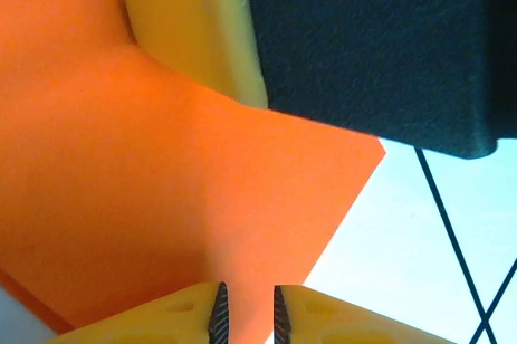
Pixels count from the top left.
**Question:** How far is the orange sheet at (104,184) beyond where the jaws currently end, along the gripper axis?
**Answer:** 0.7 centimetres

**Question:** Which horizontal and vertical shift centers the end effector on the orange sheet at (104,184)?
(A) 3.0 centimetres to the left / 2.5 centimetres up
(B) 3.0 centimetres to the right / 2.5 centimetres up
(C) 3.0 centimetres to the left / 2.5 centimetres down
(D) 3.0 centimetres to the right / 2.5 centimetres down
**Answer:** (A)

